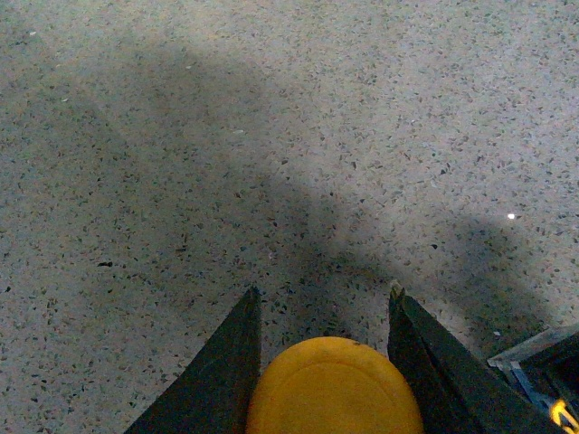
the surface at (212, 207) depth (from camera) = 7 in
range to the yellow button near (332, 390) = 3 in
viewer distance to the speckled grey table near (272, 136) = 7 in
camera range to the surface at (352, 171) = 7 in
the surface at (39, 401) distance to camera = 6 in
